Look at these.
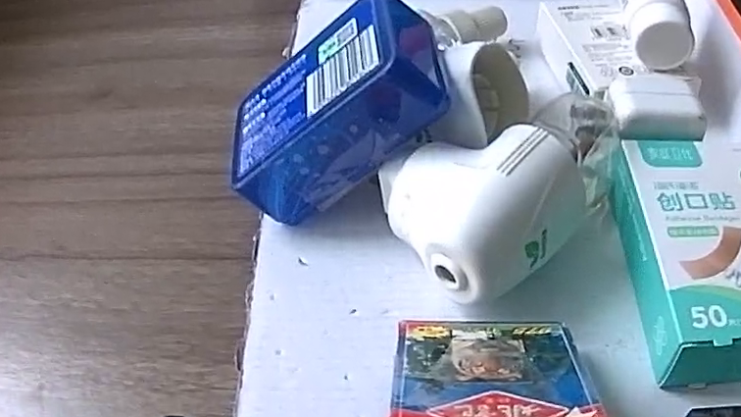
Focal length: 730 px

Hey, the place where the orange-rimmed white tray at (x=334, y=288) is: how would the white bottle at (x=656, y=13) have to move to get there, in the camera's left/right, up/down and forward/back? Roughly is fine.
0.14 m to the left, 0.12 m down, 0.03 m back

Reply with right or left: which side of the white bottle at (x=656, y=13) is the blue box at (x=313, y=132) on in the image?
Left

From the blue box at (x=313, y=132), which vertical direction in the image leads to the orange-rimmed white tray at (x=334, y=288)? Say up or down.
Down

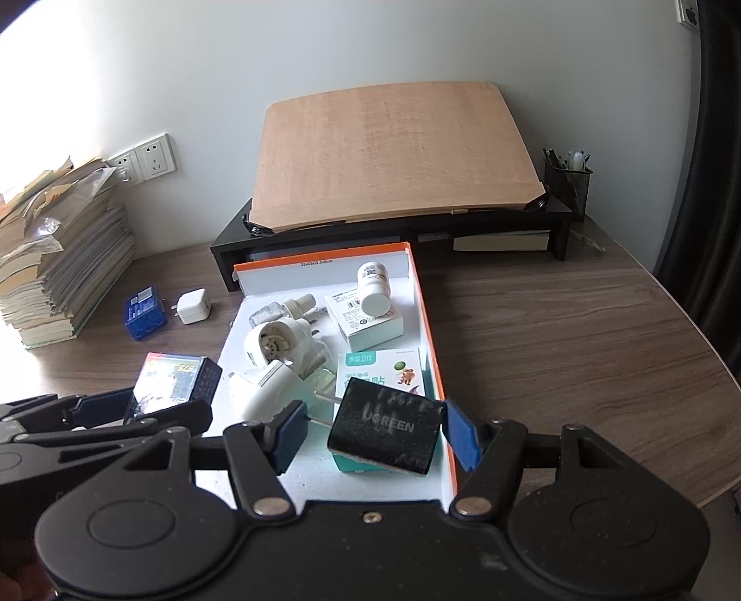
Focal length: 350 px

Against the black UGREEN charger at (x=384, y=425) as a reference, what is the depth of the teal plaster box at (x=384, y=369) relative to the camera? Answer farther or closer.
Farther

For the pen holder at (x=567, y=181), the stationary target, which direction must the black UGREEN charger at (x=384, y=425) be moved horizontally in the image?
Right

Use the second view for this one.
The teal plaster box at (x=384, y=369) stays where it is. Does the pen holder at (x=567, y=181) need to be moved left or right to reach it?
Left

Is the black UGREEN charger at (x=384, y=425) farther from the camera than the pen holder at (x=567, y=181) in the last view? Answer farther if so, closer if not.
Closer

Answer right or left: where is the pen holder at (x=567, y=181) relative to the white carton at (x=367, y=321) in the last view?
Right

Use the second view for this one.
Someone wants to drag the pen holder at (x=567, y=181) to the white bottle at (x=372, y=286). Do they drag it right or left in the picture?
Left

